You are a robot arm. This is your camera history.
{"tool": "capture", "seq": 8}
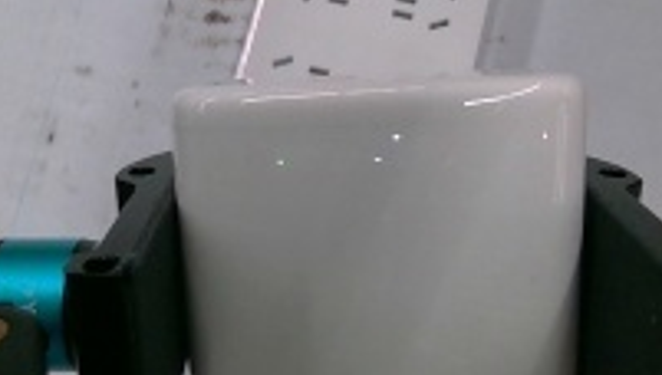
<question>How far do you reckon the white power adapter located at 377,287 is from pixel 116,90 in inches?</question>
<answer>Measured in 3D, the distance from the white power adapter located at 377,287 to pixel 116,90 is 9.8 inches.</answer>
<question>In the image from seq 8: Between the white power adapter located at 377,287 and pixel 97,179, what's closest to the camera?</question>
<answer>Measured from the camera, the closer of the white power adapter located at 377,287 and pixel 97,179 is the white power adapter located at 377,287.</answer>
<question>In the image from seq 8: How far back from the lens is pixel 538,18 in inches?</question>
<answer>Along the camera's viewing axis, pixel 538,18 is 11.9 inches out.</answer>
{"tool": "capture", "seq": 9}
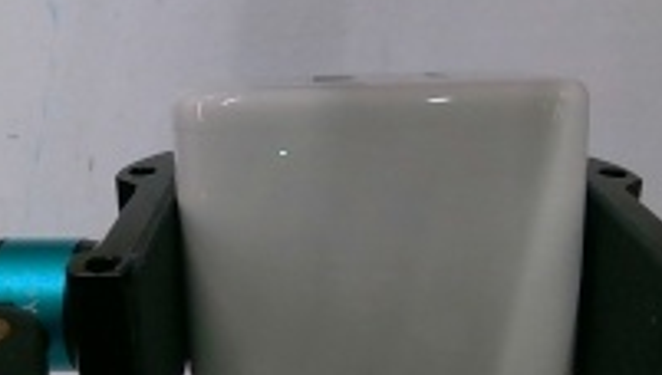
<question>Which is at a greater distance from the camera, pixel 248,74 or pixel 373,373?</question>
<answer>Between pixel 248,74 and pixel 373,373, the greater distance from the camera belongs to pixel 248,74.</answer>
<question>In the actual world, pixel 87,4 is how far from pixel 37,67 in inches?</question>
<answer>As the crow flies, pixel 87,4 to pixel 37,67 is 1.4 inches.</answer>
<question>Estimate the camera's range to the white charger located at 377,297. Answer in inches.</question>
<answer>From the viewpoint of this photo, the white charger located at 377,297 is 3.0 inches away.</answer>
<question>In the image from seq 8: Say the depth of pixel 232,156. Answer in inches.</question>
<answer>The estimated depth of pixel 232,156 from the camera is 2.9 inches.</answer>
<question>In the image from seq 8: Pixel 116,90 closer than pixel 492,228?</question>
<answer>no</answer>
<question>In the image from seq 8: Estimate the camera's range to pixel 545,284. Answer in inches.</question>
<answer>From the lens, pixel 545,284 is about 3.0 inches away.</answer>
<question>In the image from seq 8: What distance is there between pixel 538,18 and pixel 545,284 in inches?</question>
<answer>As the crow flies, pixel 538,18 to pixel 545,284 is 9.8 inches.</answer>
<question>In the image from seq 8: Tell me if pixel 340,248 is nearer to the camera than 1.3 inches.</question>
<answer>no</answer>
